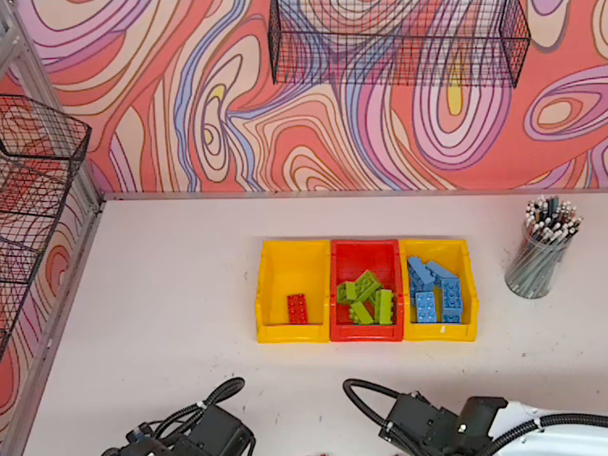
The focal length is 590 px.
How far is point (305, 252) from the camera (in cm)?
106.7
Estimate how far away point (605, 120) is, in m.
1.166
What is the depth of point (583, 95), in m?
1.127
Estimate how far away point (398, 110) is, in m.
1.141
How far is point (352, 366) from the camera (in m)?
1.011
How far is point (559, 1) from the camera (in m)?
0.990
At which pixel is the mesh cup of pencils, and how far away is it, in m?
(551, 221), 0.953 m
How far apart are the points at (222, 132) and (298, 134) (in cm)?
15.1
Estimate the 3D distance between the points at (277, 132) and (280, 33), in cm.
24.8
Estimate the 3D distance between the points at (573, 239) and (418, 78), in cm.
40.6
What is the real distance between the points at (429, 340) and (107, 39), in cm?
75.5
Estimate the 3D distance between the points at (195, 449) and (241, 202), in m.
0.717
